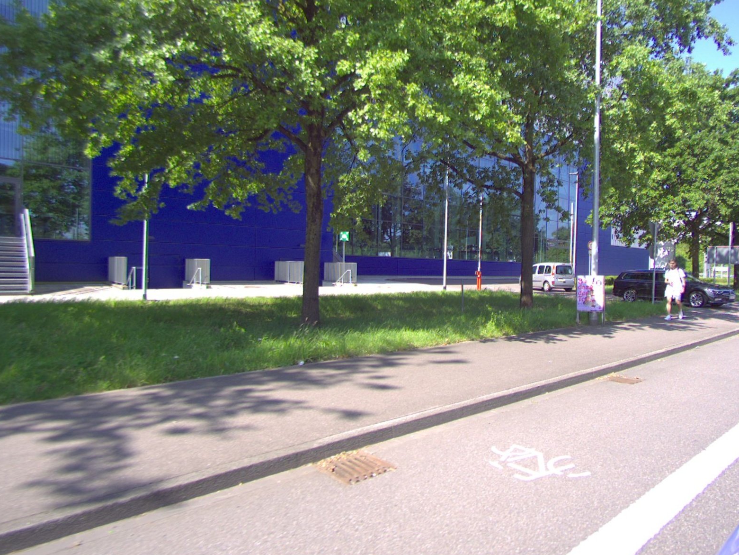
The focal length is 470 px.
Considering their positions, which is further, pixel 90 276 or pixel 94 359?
pixel 90 276

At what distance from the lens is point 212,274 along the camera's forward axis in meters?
23.9

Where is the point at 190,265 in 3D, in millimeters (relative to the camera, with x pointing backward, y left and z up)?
(-22426, 8362, 542)

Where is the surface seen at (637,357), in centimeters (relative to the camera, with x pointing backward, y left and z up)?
(-782, -458, -132)

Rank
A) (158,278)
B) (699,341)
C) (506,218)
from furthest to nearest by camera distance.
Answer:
(158,278) → (506,218) → (699,341)

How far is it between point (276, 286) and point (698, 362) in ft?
58.8

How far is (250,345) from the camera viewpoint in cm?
719

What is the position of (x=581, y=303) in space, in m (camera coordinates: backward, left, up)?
(-11.81, -5.43, -0.64)

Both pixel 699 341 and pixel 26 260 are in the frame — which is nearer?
pixel 699 341

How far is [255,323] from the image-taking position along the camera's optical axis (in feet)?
35.8

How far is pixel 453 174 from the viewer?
17.8 metres

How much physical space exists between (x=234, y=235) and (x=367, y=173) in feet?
32.0

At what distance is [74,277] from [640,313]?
71.2ft

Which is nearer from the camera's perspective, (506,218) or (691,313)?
(691,313)

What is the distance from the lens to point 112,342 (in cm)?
730

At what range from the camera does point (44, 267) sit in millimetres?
19728

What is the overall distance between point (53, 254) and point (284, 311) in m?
12.1

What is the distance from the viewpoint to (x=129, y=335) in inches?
299

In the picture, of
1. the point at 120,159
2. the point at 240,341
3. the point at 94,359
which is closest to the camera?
the point at 94,359

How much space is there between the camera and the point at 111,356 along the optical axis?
605 centimetres

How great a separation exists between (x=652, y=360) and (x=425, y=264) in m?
35.1

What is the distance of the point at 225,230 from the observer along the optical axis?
79.7 feet

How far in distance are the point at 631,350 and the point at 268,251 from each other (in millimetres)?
20323
